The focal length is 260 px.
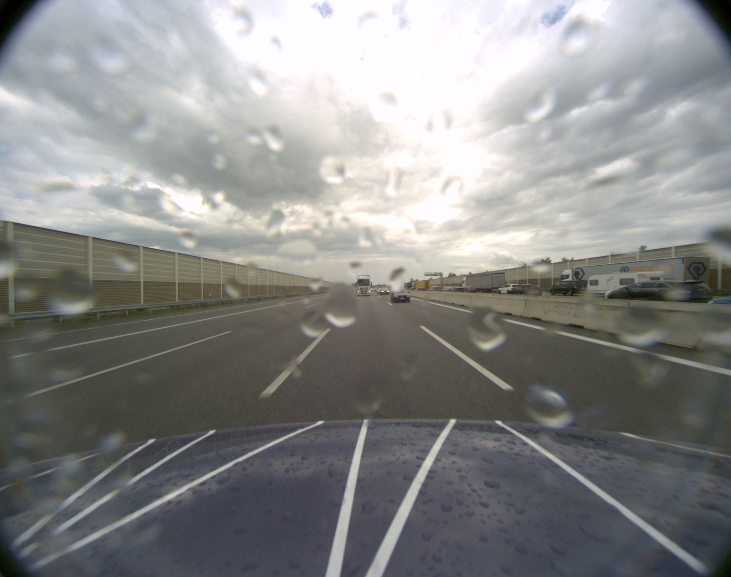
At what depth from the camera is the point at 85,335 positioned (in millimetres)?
10720

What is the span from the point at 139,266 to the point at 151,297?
9.40 ft

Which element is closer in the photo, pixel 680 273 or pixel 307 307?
pixel 307 307

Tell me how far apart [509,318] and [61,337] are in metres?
19.2

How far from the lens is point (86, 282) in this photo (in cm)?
1755

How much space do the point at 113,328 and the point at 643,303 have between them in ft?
79.3

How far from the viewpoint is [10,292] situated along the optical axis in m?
13.8

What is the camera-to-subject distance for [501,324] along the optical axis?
401 inches

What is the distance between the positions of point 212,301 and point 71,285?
12338 mm

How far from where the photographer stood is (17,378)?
209 inches

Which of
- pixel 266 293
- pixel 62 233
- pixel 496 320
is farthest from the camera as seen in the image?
pixel 266 293

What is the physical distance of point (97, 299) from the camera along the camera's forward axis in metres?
18.3

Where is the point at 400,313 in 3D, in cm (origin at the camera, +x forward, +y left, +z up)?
(1557, -201, -134)

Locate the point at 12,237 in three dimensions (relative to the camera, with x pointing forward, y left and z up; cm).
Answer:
(1394, 1924, 292)

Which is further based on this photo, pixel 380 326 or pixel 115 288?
pixel 115 288

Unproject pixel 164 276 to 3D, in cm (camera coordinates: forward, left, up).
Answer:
(2448, 1933, 141)

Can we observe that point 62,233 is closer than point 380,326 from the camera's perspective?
No

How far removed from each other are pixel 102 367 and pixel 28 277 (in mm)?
16218

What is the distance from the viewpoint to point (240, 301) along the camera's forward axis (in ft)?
117

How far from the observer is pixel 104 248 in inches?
746

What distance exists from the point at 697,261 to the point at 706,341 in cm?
3371

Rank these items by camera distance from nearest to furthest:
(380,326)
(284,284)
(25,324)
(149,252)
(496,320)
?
1. (380,326)
2. (496,320)
3. (25,324)
4. (149,252)
5. (284,284)

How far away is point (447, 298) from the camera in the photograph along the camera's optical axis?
22.7m
